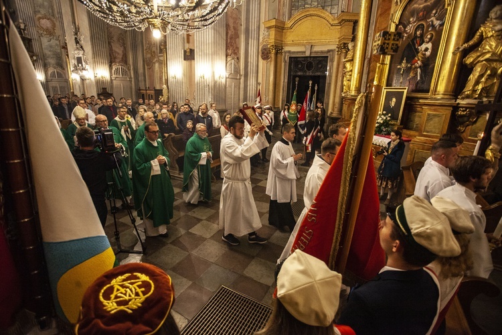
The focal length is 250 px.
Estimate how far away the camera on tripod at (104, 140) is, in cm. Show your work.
Edges: (106, 129), (106, 152)
Actual size ≈ 29.6 cm
Size in pixels = 152 - 129 = 23 px
Distance from the camera = focal length * actual size / size in pixels = 250 * 29.6 / 23 = 321.7 cm
